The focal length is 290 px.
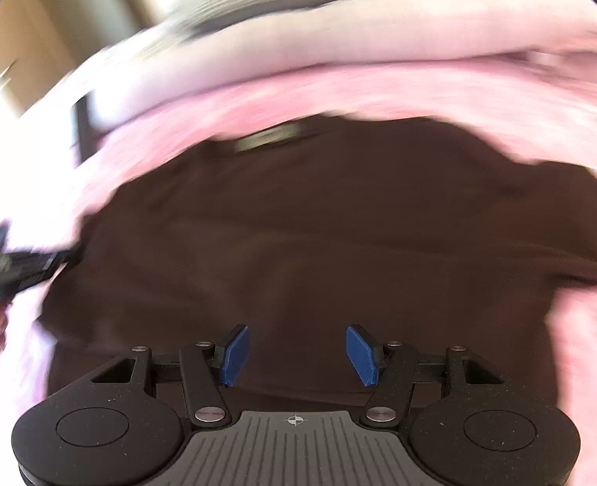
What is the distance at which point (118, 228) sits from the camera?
0.262m

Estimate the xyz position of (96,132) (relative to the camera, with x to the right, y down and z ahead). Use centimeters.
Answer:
(-38.0, -21.8, 42.7)

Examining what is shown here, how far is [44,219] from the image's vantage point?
0.376 m

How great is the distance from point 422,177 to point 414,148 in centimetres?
3.0

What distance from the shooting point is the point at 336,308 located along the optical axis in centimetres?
16.7

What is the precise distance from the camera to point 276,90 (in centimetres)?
31.9

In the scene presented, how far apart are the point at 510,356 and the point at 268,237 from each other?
0.177 m

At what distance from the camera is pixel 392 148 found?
217mm

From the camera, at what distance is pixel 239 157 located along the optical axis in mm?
262

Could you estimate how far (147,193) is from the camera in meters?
0.275

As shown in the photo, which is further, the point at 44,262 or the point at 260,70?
the point at 260,70

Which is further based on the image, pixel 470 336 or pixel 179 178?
pixel 179 178

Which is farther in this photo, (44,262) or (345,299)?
(44,262)

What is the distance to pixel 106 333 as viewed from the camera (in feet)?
0.595

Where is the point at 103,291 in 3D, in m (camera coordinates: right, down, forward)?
(-0.180, 0.042, 0.223)

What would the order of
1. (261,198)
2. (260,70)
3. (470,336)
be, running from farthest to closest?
(260,70)
(261,198)
(470,336)

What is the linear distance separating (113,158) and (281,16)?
317 mm

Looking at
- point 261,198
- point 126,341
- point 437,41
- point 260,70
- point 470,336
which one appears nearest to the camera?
point 470,336

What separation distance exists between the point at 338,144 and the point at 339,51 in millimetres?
189

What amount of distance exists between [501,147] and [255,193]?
219 mm

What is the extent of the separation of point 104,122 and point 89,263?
1.105ft

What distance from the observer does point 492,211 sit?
0.554 ft

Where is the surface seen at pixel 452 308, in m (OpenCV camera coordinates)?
(0.089, 0.037, 0.148)
